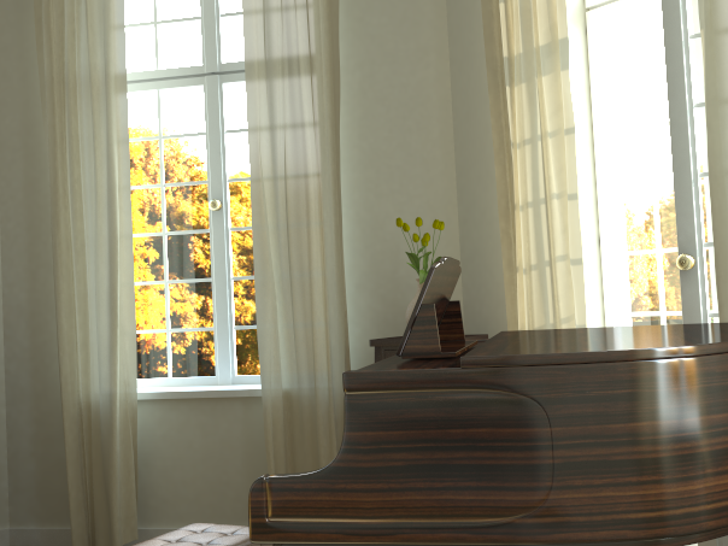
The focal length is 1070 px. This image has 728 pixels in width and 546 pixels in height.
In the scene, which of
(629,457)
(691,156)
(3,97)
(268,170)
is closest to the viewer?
(629,457)

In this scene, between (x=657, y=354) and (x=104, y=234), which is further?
(x=104, y=234)

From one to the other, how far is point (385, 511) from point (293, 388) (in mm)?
3271

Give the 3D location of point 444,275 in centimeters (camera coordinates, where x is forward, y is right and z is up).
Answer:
(318, 24, -1)

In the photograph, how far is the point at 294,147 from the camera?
570cm

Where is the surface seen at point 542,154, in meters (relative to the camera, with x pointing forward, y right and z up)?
(4.90, 0.82, 0.54)

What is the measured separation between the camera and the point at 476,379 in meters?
2.48

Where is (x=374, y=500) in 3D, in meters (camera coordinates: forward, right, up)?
(2.52, 0.02, -0.53)

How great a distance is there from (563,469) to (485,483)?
179 mm

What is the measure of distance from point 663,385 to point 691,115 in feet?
7.54

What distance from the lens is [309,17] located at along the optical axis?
18.6 ft

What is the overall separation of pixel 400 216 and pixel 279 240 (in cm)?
67

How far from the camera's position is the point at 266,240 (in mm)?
5728

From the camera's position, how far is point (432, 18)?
5.74m

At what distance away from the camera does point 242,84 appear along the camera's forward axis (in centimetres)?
627

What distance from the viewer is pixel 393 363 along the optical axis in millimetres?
2856

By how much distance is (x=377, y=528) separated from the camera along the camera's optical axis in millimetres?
2520

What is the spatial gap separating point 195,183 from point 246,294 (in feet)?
2.40

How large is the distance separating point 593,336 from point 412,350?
0.59 metres

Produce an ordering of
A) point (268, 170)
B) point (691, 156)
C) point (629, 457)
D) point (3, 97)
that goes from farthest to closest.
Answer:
point (3, 97), point (268, 170), point (691, 156), point (629, 457)

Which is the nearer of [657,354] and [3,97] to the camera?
[657,354]

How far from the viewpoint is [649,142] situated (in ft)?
16.5
